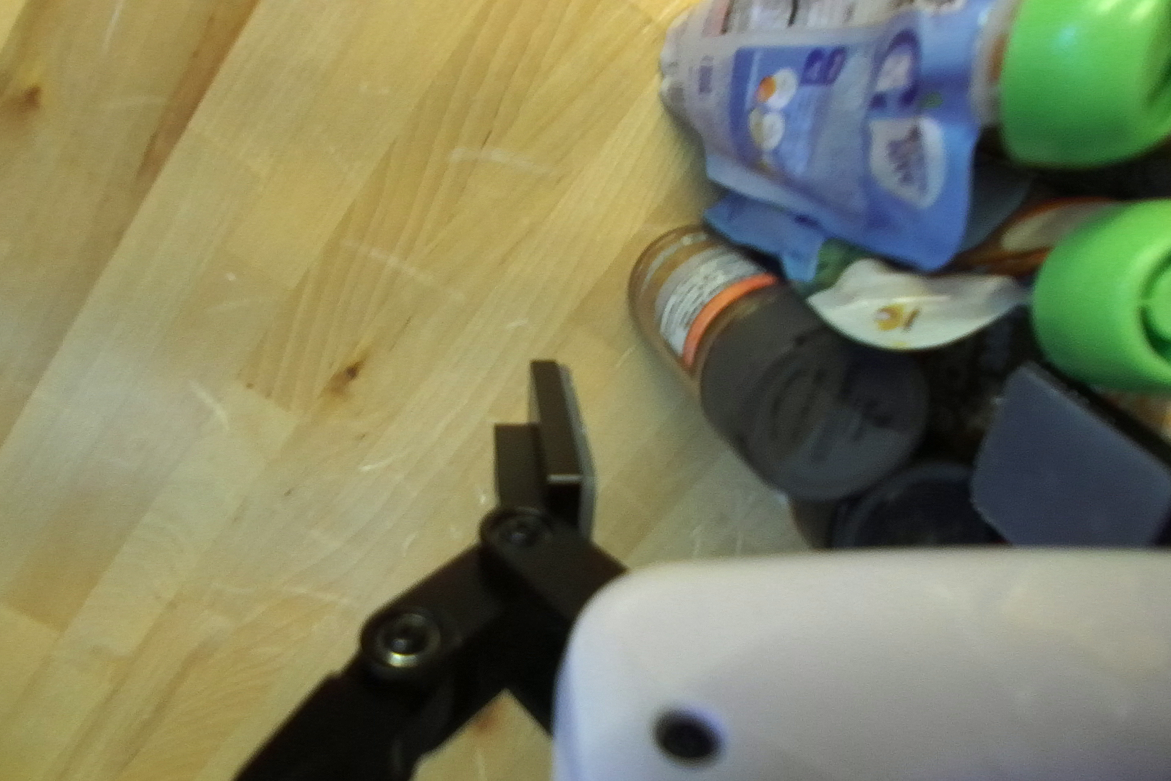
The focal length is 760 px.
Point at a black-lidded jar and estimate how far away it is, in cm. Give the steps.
Position in the image: (815, 400)
Endpoints: (723, 435), (808, 307)
Apparent size = √((808 - 723)² + (435 - 307)²) = 154 px
Actual size ≈ 3.4 cm
Depth = focal length · actual size / apparent size = 760 · 3.4 / 154 = 16.8 cm
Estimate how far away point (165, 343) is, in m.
0.272
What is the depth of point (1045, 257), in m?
0.133
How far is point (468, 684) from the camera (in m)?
0.109
